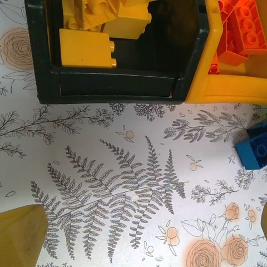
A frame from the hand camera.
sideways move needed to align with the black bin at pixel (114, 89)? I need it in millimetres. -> 30 mm to the left
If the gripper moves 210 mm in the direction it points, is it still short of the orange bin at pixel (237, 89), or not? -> no
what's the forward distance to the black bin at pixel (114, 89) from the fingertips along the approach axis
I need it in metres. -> 0.098 m
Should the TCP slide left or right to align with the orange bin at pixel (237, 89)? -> right
